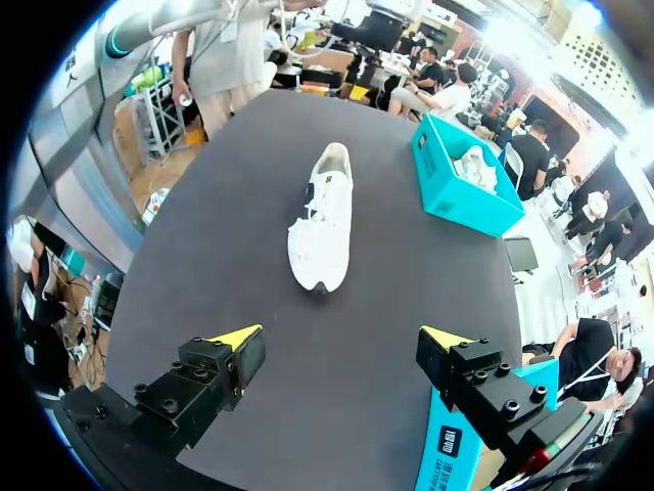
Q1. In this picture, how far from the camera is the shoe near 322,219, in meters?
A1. 0.349

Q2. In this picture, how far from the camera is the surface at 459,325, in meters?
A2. 0.393

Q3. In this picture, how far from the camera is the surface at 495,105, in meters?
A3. 2.985

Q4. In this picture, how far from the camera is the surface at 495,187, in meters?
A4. 0.583

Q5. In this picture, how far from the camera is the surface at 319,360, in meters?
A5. 0.312

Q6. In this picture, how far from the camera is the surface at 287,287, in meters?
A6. 0.358

